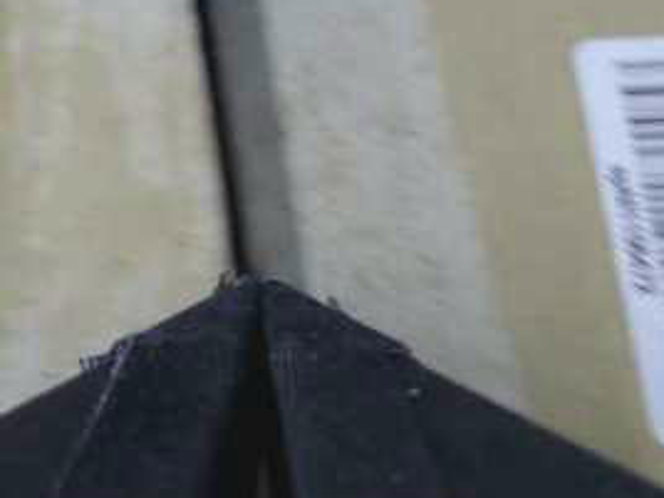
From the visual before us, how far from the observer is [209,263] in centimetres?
17.0

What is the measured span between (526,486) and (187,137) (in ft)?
0.280

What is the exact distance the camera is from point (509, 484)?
0.340ft

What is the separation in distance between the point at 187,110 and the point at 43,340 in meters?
0.032

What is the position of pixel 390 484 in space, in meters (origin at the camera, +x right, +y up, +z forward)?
(0.004, -0.015, 0.104)

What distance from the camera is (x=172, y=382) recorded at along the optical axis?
0.125 m

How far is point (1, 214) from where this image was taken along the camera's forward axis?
0.569 feet

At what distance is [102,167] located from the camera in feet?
0.579

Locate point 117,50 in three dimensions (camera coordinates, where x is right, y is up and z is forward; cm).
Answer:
(-2.5, 2.3, 18.5)

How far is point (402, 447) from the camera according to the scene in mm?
111

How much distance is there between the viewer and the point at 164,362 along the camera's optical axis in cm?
13.0

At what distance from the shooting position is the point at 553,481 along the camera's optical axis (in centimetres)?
10.4

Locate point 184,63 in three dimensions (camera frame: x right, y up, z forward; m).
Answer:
(-0.017, 0.021, 0.184)

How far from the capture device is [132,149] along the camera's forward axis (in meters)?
0.178

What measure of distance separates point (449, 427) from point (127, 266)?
0.210 ft

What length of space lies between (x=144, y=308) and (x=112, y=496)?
6.7cm
